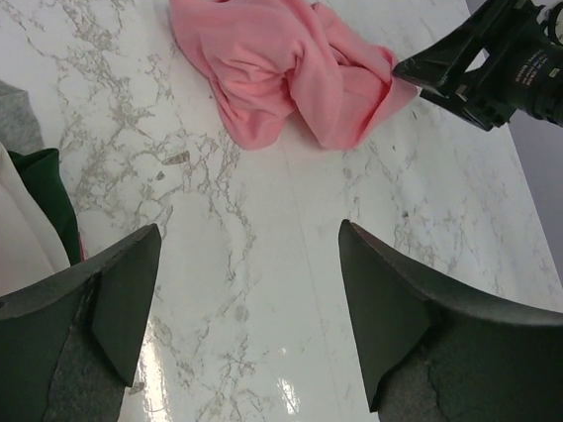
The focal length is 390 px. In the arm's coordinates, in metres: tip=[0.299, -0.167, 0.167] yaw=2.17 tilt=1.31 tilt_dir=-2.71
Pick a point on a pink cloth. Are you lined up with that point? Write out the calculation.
Pink cloth: pixel (276, 54)
Spot straight below the gripper: (134, 282)
Error right in the picture ≈ 0.068 m
Error up in the picture ≈ 0.168 m
Picture right, in the arm's axes = (cos(yaw), sin(yaw)) = (cos(2.17), sin(2.17)) = (-0.564, 0.826)
Picture up, in the arm's axes = (-sin(yaw), cos(yaw)) = (-0.826, -0.564)
Move = error right * picture right + error up * picture up = 0.068 * (-0.564, 0.826) + 0.168 * (-0.826, -0.564) = (-0.177, -0.039) m
Target = tip + move = (0.299, -0.167) + (-0.177, -0.039) = (0.122, -0.206) m
Distance to move = sqrt((-0.177)^2 + (-0.039)^2) = 0.181 m
Lined up (within 0.02 m)? 0.181 >= 0.02, so no
